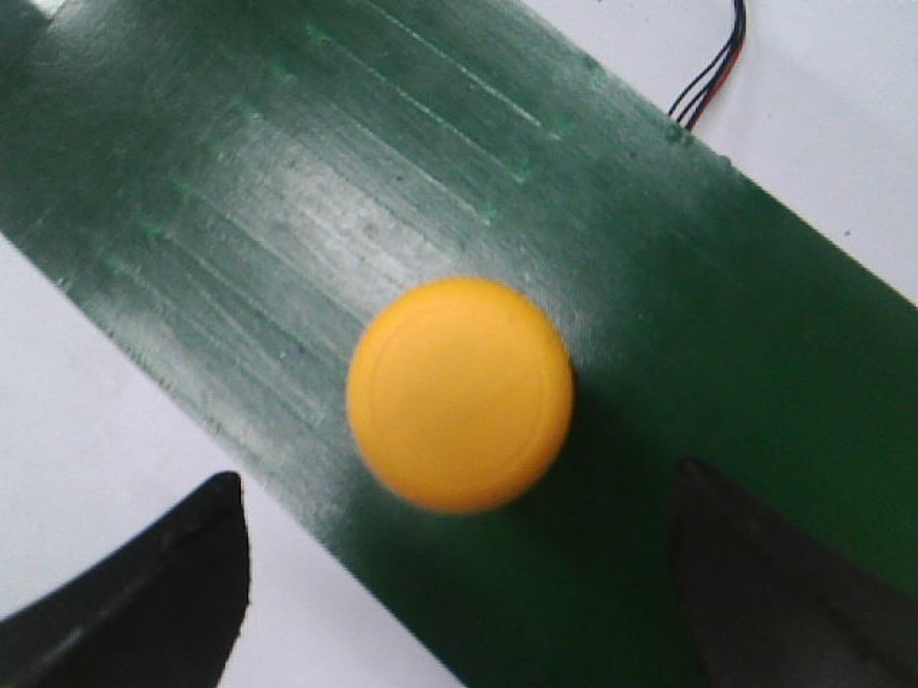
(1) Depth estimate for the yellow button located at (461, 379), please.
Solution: 11.9 cm.
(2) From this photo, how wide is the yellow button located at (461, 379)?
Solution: 3.9 cm.
